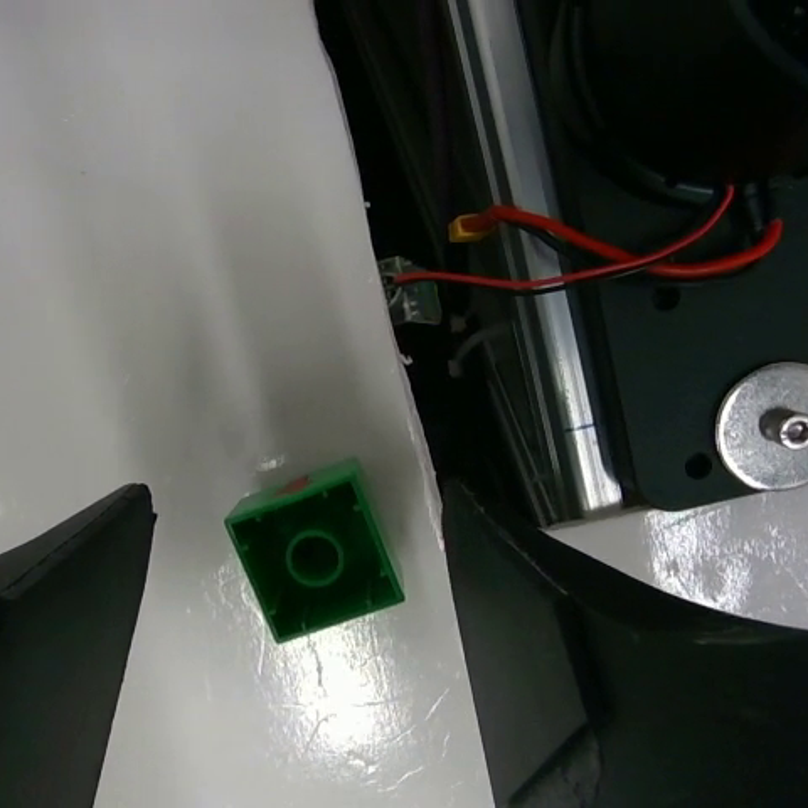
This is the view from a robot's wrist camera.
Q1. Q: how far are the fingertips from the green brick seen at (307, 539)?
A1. around 0.018 metres

